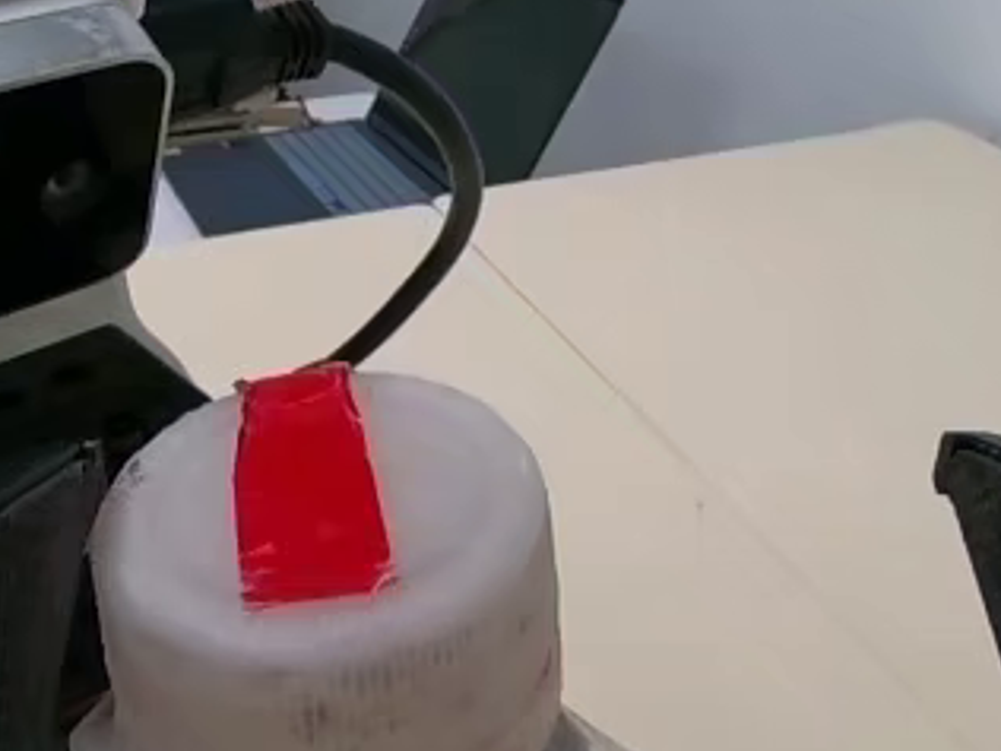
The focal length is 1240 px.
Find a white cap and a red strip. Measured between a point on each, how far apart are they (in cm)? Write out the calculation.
White cap: pixel (334, 724), depth ≈ 8.8 cm
Red strip: pixel (305, 495), depth ≈ 9.9 cm
Offset in the image plane ≈ 1.5 cm
Depth offset = 9.9 - 8.8 = 1.1 cm
Total distance = sqrt(offset in the image plane^2 + depth offset^2) = sqrt(1.5^2 + 1.1^2) = 1.9 cm
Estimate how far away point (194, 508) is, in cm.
10.3
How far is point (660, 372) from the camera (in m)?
0.55
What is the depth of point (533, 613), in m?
0.09
